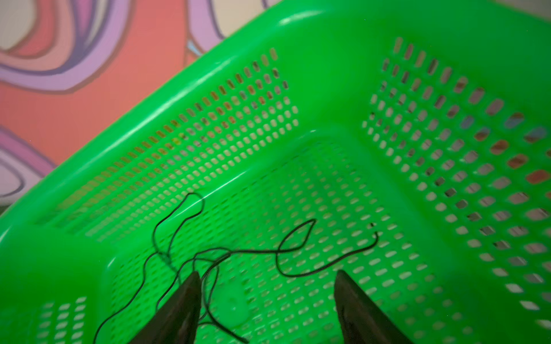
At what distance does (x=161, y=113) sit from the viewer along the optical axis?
0.466ft

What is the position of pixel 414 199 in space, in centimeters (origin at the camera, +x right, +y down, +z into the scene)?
(10.9, 1.9, 14.1)

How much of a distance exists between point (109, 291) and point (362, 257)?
26.9cm

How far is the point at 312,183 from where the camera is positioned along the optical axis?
17.8 cm

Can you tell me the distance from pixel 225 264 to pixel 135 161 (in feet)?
0.382

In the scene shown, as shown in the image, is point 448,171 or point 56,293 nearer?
point 448,171

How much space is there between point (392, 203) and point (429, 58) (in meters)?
0.092

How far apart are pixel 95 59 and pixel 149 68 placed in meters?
0.043

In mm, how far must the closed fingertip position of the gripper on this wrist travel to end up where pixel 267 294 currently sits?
74

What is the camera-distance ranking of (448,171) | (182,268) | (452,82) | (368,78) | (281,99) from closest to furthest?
(452,82) → (448,171) → (368,78) → (281,99) → (182,268)

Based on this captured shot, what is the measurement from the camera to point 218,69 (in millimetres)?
135

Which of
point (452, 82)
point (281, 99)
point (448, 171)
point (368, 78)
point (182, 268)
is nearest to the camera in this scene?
point (452, 82)

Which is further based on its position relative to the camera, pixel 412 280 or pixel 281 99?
pixel 281 99

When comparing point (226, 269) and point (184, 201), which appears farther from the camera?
point (184, 201)

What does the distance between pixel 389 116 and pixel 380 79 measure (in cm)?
2.6

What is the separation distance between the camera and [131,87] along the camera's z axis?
0.676ft

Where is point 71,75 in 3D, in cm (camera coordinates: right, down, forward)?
(-18.5, -8.5, 18.3)

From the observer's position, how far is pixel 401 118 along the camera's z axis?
0.137 meters

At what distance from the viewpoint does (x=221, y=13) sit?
180mm

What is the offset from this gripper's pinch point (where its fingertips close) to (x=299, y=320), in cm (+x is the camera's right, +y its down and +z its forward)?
(2.4, 5.1, 4.6)

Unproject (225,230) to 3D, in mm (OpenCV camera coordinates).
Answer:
(-41, 55, 193)

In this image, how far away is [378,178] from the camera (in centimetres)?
15.8

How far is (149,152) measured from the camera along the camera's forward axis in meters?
0.162

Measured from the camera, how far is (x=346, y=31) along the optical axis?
0.130 meters

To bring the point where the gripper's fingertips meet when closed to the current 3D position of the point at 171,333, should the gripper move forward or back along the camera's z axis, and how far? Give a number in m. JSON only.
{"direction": "back", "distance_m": 0.033}

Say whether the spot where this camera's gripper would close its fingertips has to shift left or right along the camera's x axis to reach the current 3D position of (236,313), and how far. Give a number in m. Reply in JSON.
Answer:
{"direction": "left", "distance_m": 0.025}

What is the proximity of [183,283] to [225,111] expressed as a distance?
4.73 inches
